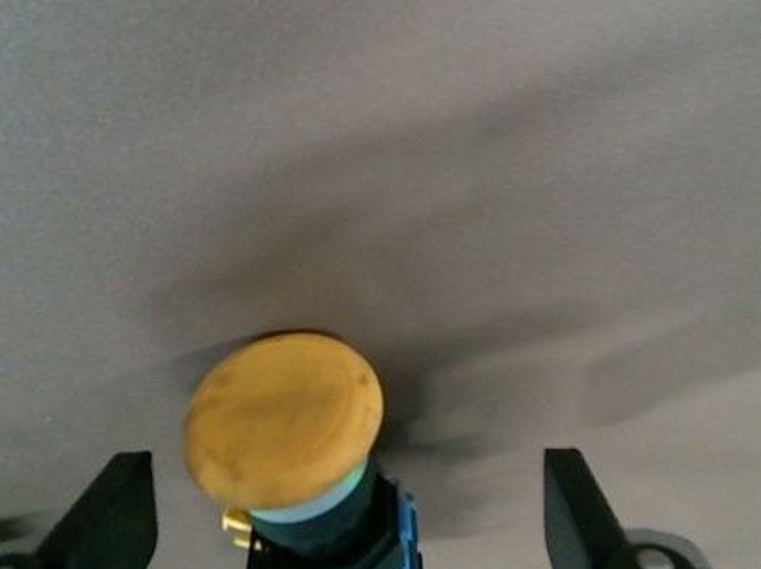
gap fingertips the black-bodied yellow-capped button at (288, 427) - 3.8 cm
